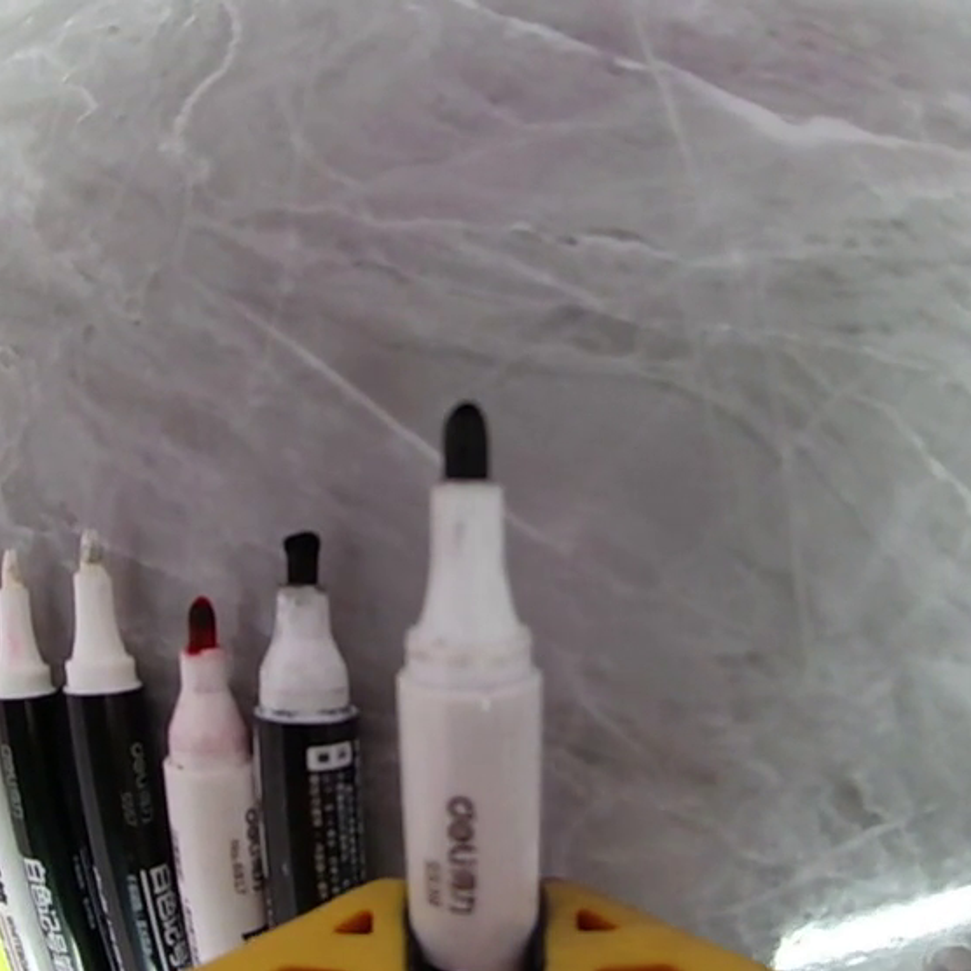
### To line up sideways with the white cap near (98, 666), should the gripper move to the left or to the right? Return JSON.
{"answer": "left"}

### Compared to the white cap near (98, 666), which way vertically is the black-tipped pen near (463, 440) in the image, down or up? Return JSON.
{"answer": "up"}

### Which is it for the white cap near (98, 666) to reach the white pen near (467, 683): farther from the camera, or closer to it? Return JSON.
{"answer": "closer"}

### Taking the black-tipped pen near (463, 440) as the fixed target, in which direction, right or left, must the white cap near (98, 666) travel within the frame? Return JSON.
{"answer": "right"}

### is the white cap near (98, 666) left or right of the white pen near (467, 683) in this picture? Return JSON.
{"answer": "left"}

### In the image, does the white pen near (467, 683) appear up or down from the black-tipped pen near (463, 440)? Return JSON.
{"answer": "down"}

